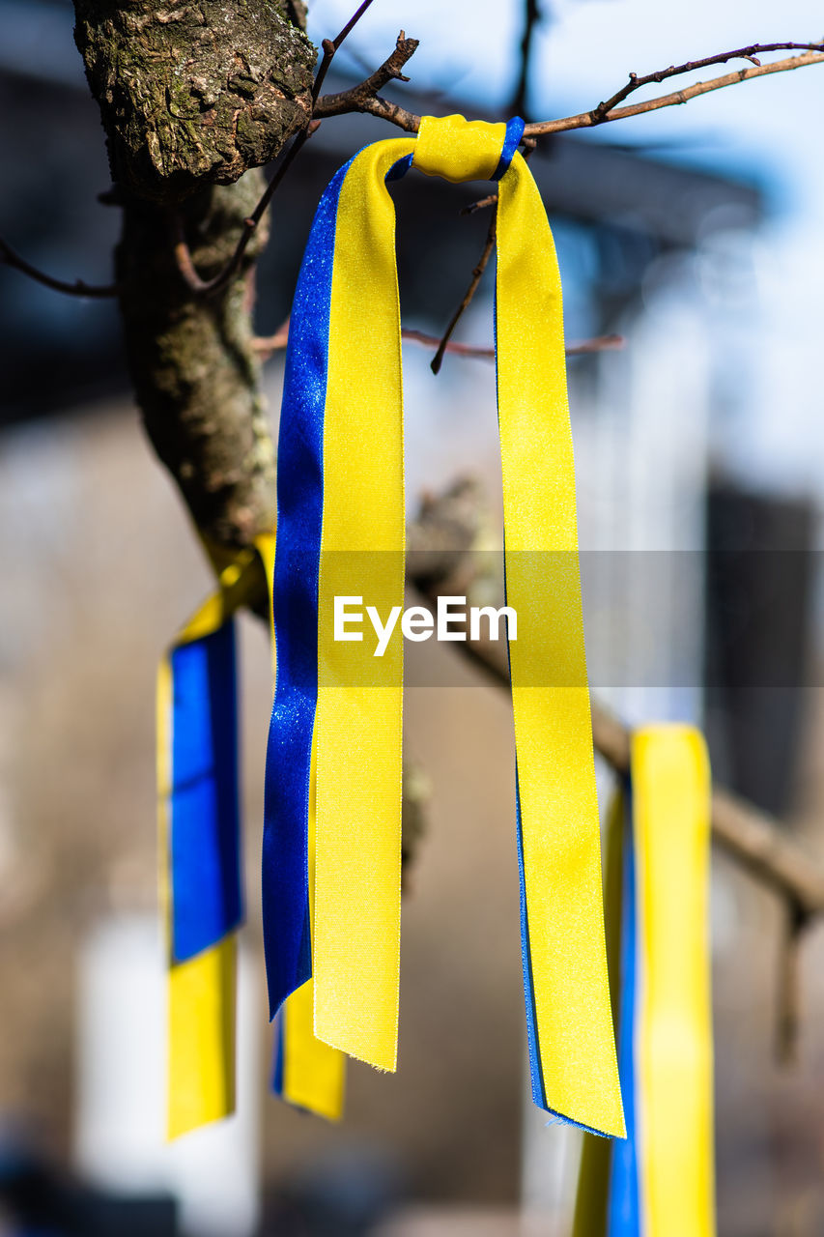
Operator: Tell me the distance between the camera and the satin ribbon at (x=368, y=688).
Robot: 42 cm.
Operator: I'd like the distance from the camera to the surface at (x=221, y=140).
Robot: 41 cm.
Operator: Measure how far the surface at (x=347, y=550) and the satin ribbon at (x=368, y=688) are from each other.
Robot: 4 cm.
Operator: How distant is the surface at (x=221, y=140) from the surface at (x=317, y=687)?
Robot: 16 cm.
